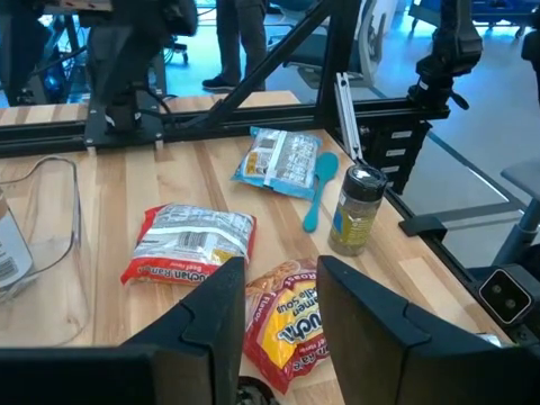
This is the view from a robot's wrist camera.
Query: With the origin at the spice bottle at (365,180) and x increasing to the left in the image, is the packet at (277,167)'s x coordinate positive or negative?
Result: Positive
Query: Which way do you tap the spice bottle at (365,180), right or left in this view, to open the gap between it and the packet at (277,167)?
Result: Right
